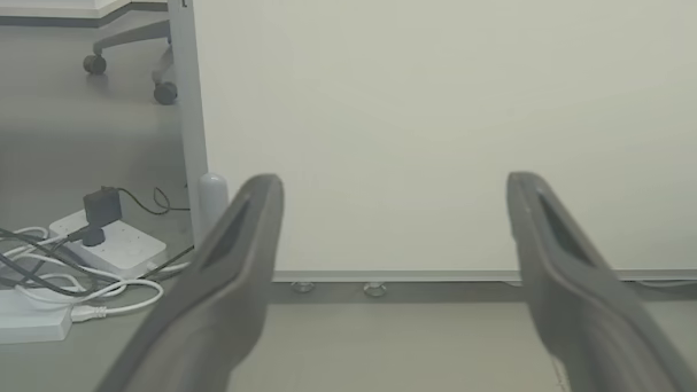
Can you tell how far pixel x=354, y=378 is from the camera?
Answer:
Measured from the camera, pixel x=354, y=378 is 79.4 centimetres away.
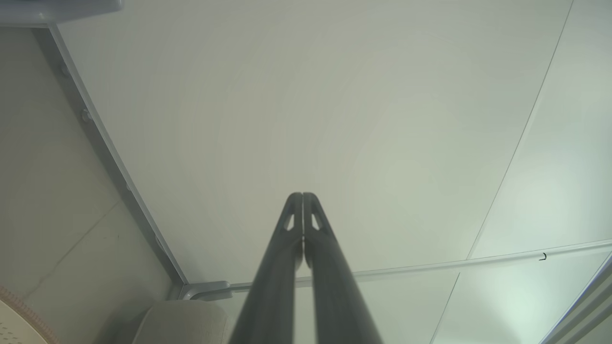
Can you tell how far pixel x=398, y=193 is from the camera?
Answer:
Measured from the camera, pixel x=398, y=193 is 76.4 centimetres away.
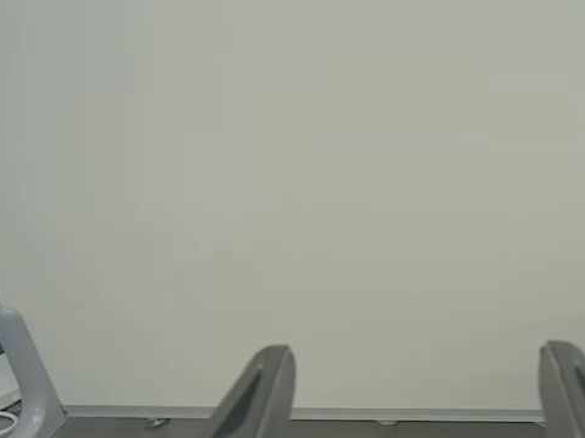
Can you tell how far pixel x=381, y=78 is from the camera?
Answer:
Measured from the camera, pixel x=381, y=78 is 63.6 centimetres away.
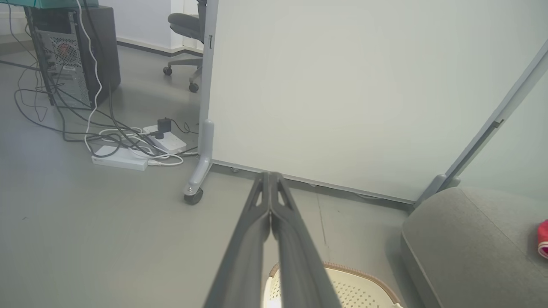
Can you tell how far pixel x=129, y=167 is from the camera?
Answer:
Measured from the camera, pixel x=129, y=167 is 79.1 centimetres away.
